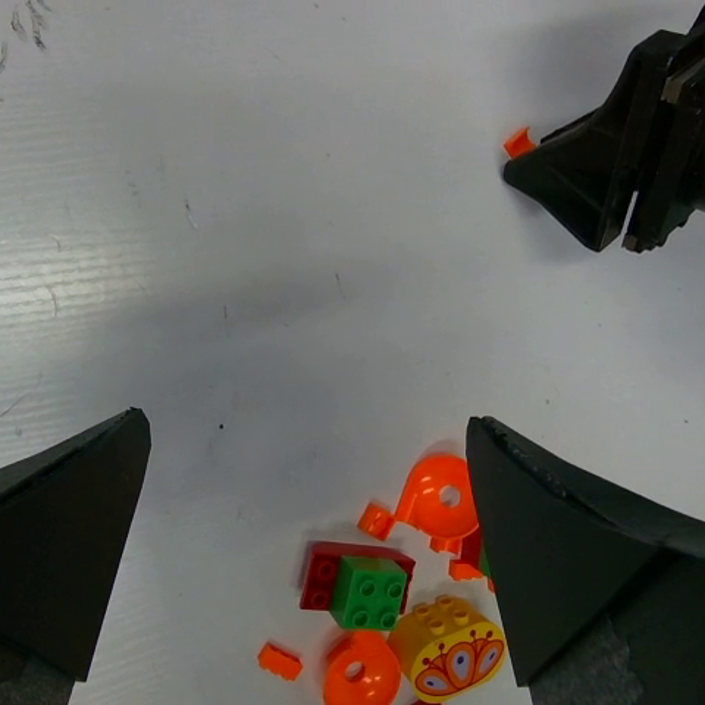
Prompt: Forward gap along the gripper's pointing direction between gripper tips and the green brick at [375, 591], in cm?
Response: 1.2 cm

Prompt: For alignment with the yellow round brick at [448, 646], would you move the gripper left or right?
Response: right

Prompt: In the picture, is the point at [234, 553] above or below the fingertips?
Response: below

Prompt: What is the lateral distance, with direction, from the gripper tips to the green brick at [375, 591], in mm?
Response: right 30 mm

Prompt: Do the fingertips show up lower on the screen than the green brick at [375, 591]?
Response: no

